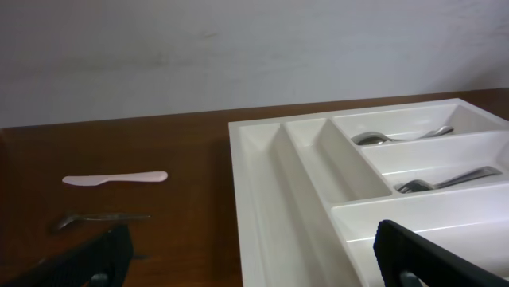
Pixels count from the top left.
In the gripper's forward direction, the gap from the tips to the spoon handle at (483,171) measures 245mm.
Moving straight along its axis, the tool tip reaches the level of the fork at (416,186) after 213mm.
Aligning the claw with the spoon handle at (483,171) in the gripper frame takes 331mm right and 127mm down.
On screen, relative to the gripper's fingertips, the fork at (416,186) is higher.
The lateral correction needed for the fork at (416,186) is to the right.
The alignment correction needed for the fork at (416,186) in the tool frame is 216mm right and 129mm down.
